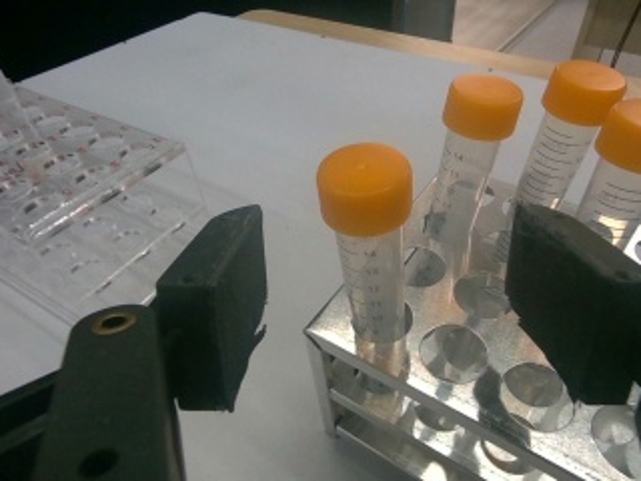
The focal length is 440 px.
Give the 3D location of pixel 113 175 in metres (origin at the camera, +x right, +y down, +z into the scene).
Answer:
(-0.091, -0.029, 0.198)

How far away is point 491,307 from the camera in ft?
0.41

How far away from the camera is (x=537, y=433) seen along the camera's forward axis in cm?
10.0

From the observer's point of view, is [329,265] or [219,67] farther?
[219,67]

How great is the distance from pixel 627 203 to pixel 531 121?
0.873 feet

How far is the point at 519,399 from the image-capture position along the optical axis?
10.6 centimetres

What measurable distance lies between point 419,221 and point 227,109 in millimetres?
280

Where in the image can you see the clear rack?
[53, 189]

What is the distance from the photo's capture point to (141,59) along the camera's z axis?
482 millimetres

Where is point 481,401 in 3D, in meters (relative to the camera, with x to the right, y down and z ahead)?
(0.041, 0.041, 0.107)

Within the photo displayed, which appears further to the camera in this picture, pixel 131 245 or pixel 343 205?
pixel 131 245

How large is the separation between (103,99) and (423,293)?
1.296ft

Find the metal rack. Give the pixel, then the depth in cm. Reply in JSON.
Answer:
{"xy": [493, 369], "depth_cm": 11.2}

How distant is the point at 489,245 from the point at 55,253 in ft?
0.58

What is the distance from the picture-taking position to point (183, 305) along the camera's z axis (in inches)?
2.91

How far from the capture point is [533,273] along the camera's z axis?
89mm

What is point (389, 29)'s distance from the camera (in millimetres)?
1521

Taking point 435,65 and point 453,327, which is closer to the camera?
point 453,327

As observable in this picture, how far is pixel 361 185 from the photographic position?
88 millimetres
